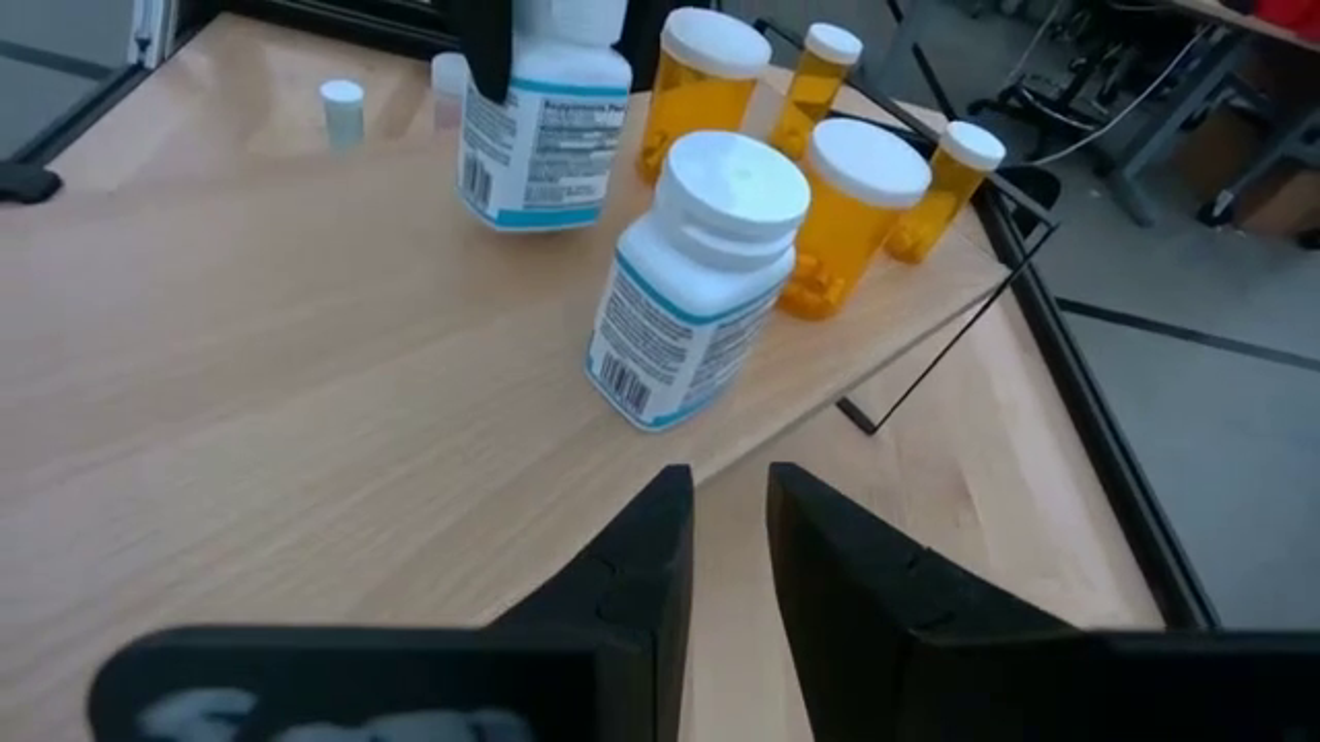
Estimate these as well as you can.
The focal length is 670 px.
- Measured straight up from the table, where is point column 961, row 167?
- ~5.3 centimeters
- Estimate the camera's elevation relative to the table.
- ~17.2 centimeters
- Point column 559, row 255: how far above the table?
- ~0.0 centimeters
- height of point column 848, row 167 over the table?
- ~6.6 centimeters
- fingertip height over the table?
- ~8.2 centimeters
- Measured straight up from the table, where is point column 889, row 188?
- ~6.6 centimeters
